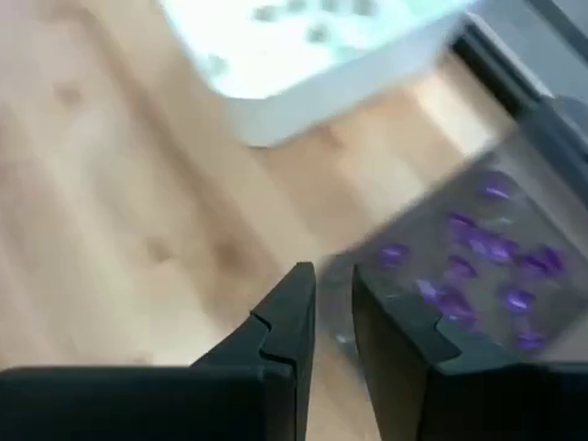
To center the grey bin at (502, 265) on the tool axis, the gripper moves 12.5 cm right and 7.0 cm down.
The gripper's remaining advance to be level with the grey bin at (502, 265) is 14.7 cm.
